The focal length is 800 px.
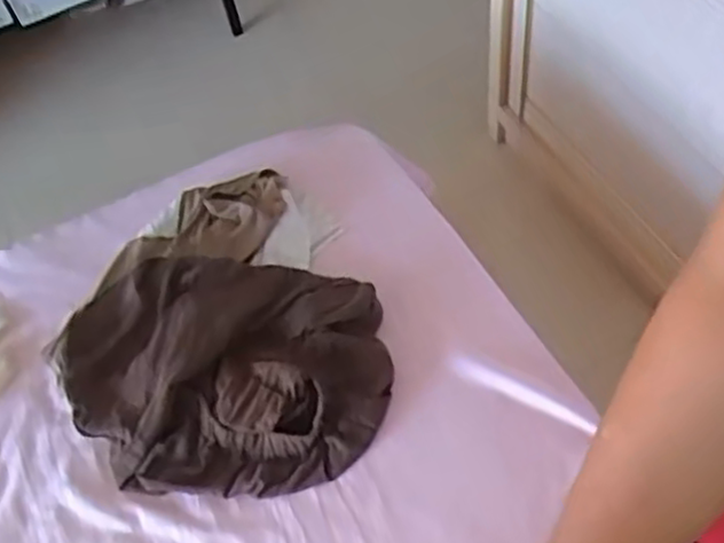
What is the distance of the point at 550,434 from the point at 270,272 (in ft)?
1.249

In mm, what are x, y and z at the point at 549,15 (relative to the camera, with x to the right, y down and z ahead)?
(325, -444, 1380)

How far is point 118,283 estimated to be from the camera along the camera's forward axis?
3.101 ft

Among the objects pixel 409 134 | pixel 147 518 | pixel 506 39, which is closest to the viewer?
pixel 147 518

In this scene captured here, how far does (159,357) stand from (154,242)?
0.622ft

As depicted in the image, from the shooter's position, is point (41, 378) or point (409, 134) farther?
point (409, 134)

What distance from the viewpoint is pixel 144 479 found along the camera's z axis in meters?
0.843

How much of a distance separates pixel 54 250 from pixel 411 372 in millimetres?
488

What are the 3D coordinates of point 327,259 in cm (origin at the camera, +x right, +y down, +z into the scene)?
(-4.4, -1.5, 100.8)

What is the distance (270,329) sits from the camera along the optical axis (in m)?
0.920

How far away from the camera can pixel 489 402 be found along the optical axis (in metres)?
0.868

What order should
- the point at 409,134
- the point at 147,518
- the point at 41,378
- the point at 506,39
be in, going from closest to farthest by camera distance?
1. the point at 147,518
2. the point at 41,378
3. the point at 506,39
4. the point at 409,134

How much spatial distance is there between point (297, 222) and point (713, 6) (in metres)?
0.960

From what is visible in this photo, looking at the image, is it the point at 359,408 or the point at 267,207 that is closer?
the point at 359,408

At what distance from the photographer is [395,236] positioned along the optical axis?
3.425ft

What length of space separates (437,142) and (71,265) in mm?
961

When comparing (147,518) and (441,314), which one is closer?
(147,518)

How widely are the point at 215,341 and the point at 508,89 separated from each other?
93.9cm

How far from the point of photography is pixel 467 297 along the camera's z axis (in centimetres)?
99.0

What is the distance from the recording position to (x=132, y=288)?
37.46 inches

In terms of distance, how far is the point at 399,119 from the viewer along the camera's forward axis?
169.2 cm

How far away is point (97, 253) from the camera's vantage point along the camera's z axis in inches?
41.81

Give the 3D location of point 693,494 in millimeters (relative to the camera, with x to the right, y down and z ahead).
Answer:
(156, 105, 373)
